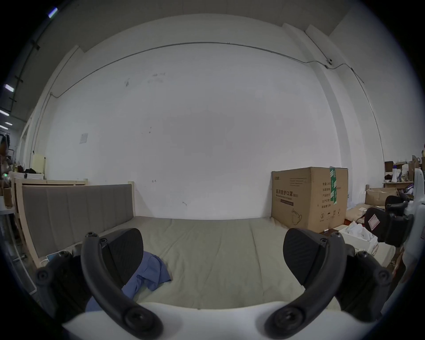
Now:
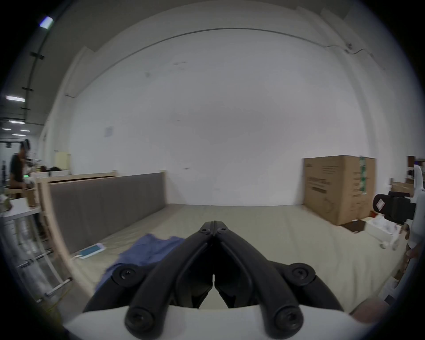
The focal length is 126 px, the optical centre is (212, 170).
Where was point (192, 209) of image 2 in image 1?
[158, 222]
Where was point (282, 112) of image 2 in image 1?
[251, 126]
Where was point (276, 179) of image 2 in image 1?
[243, 193]
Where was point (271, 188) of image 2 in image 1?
[238, 201]
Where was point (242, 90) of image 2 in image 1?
[213, 104]
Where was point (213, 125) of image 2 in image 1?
[182, 138]
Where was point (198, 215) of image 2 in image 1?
[163, 228]
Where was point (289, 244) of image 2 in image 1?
[251, 259]
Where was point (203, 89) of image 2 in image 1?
[175, 102]
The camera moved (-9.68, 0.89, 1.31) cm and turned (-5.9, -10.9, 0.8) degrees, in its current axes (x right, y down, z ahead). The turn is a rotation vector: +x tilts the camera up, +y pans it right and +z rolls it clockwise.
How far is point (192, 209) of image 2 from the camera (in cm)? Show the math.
Same point in image 1: (158, 222)
Lens distortion: too large to triangulate
Depth by eye ~ 116.8 cm
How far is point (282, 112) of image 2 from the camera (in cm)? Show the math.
Same point in image 1: (251, 126)
Lens distortion: too large to triangulate
Depth by eye ~ 114.6 cm
